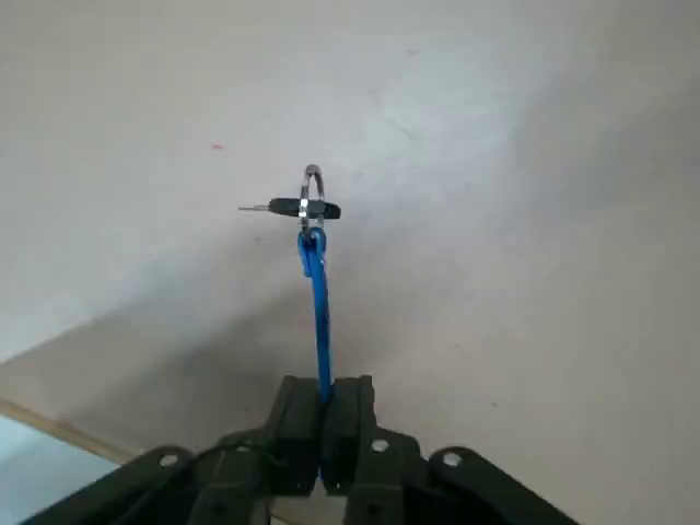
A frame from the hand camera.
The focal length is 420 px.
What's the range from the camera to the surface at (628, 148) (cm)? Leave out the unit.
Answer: 34.7
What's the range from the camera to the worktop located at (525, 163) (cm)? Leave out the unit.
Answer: 34.8
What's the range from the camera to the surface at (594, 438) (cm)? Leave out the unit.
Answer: 38.8
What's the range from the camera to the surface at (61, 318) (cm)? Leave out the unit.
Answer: 36.4
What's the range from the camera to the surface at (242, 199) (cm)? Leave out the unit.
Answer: 34.9
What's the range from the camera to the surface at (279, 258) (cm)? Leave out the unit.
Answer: 35.8
